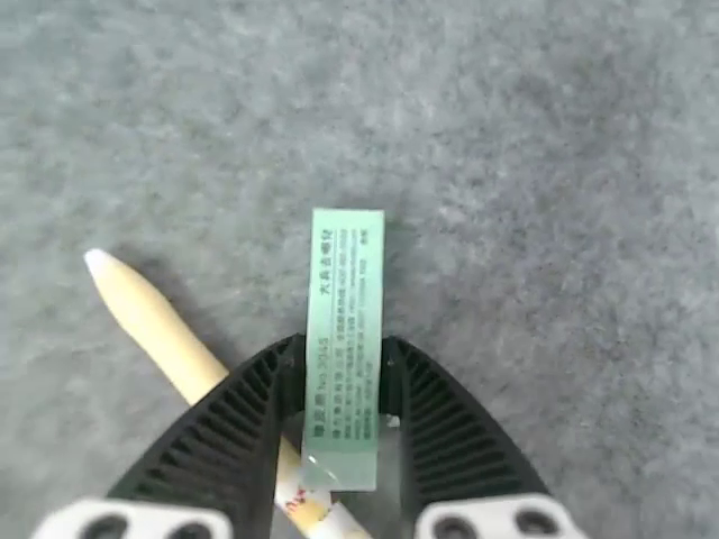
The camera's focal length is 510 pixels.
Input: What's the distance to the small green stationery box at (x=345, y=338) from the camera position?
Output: 0.117 metres
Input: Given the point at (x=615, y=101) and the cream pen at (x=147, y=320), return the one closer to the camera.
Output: The cream pen at (x=147, y=320)
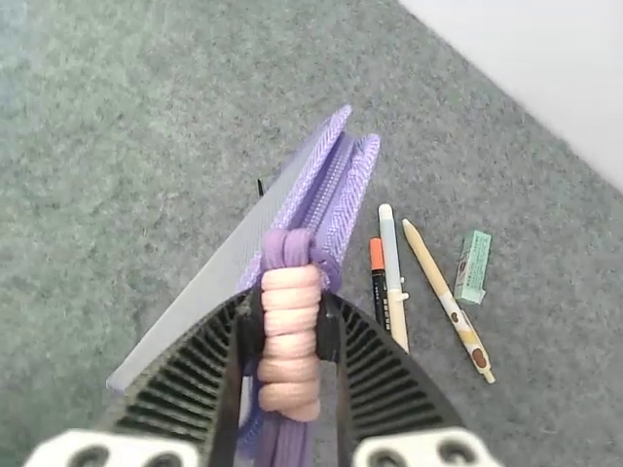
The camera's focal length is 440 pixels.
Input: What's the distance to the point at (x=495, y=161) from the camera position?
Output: 0.389 metres
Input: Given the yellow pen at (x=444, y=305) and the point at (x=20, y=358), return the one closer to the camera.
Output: The point at (x=20, y=358)
